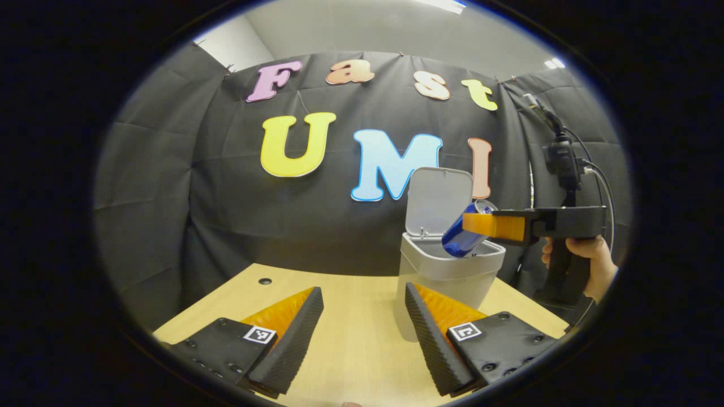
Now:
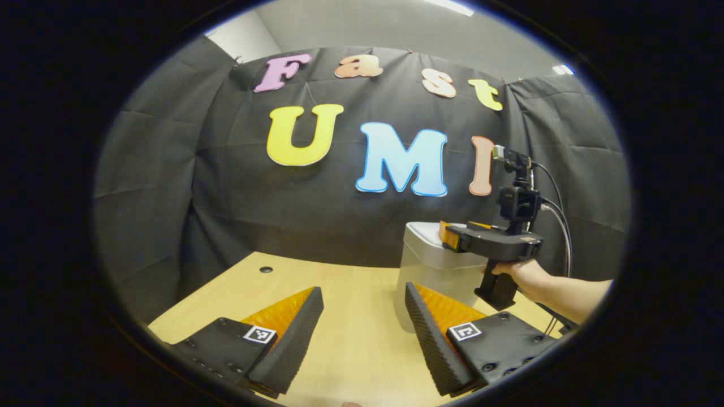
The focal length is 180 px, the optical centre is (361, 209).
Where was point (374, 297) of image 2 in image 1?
[374, 305]
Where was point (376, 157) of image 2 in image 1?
[371, 165]
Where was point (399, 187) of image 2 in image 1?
[395, 195]
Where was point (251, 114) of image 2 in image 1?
[245, 125]
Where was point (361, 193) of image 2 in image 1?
[357, 203]
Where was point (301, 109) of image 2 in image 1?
[293, 119]
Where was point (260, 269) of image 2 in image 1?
[259, 280]
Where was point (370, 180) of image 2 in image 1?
[366, 188]
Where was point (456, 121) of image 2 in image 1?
[451, 124]
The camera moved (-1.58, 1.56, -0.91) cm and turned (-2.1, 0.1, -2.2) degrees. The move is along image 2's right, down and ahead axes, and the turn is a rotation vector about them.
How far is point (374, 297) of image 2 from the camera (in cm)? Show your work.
Match in image 1: (374, 305)
Lens distortion: too large to triangulate
Depth ≈ 58.3 cm
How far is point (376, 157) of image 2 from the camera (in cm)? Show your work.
Match in image 1: (371, 165)
Lens distortion: too large to triangulate
Depth ≈ 71.4 cm
